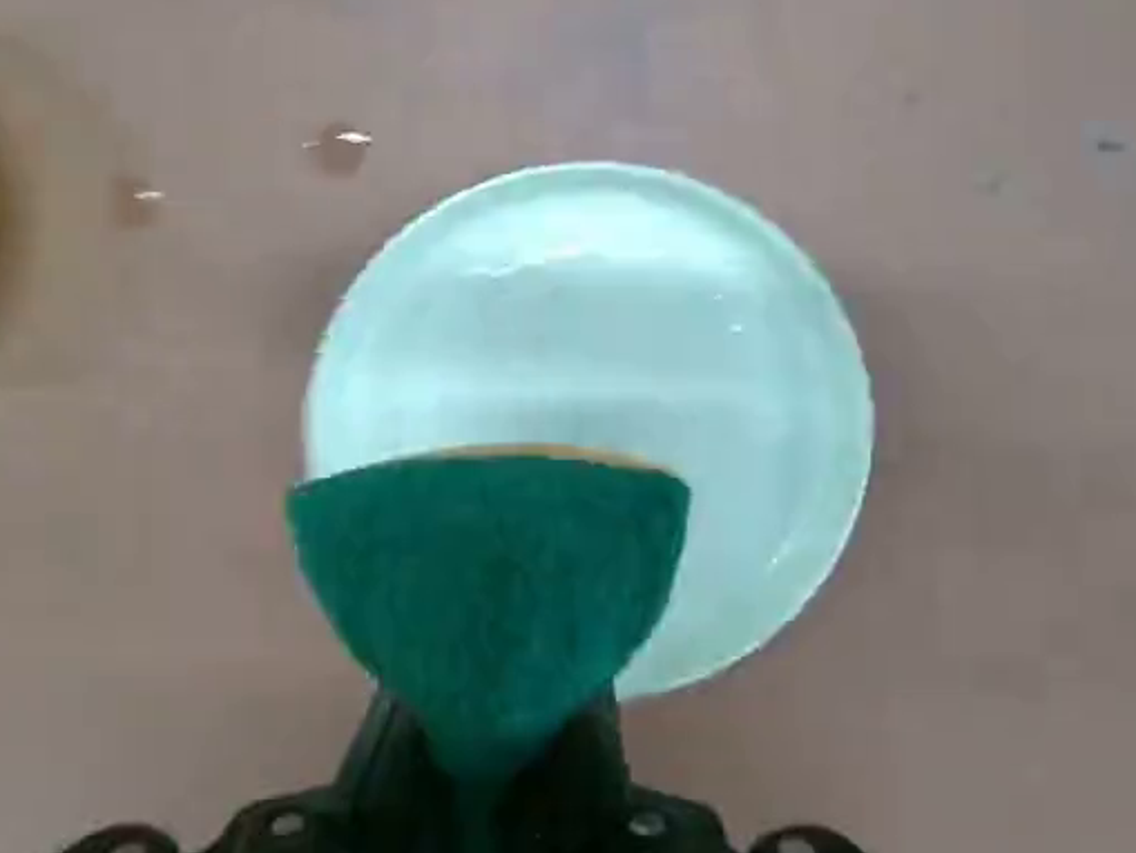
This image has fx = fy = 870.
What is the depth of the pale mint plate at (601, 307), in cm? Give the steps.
Physical span ≈ 17.8 cm
Opposite edges: (390, 239), (836, 560)
Apparent span = √((836 - 390)² + (560 - 239)²) = 550 px
Depth = focal length · physical span / apparent span = 870 · 17.8 / 550 = 28.2 cm
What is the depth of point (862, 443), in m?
0.28
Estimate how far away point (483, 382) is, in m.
0.29
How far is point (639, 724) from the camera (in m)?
0.33
